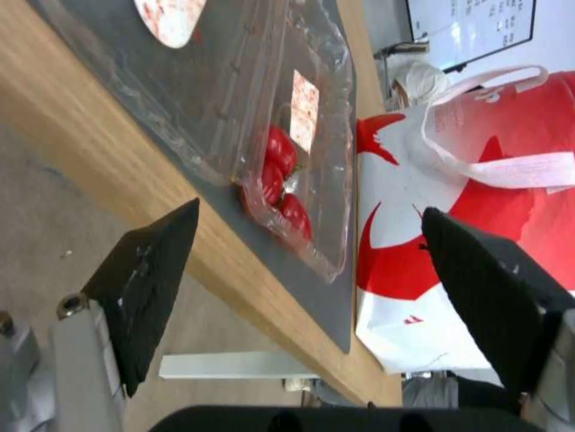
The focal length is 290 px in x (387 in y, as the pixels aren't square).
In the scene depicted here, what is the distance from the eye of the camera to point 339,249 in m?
0.21

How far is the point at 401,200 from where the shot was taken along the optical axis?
379mm

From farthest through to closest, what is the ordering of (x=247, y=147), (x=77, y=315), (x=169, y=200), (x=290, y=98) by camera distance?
(x=290, y=98), (x=247, y=147), (x=169, y=200), (x=77, y=315)

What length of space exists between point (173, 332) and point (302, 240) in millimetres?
1032

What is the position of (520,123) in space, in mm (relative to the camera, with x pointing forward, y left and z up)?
(306, -249, 74)

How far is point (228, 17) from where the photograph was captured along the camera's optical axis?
0.20 m

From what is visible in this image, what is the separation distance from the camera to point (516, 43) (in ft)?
8.54

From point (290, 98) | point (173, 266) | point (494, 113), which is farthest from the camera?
point (494, 113)

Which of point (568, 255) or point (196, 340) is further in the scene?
point (196, 340)

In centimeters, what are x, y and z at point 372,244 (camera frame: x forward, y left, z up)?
(39.1, -11.6, -2.7)

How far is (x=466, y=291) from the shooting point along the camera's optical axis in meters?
0.10

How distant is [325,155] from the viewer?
24.8cm

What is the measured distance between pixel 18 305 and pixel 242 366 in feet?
1.77

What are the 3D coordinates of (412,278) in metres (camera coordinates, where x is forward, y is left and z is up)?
(0.345, -0.151, -0.054)

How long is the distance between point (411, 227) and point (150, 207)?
1.028 ft

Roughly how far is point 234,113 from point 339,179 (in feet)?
0.30

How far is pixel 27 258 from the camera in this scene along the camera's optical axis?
0.69 metres

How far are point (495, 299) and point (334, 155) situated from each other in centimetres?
17.1

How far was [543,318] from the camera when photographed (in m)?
0.07

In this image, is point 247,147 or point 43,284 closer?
point 247,147

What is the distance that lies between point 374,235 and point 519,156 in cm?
16.8

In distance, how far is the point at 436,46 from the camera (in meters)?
3.11

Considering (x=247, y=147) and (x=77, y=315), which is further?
(x=247, y=147)
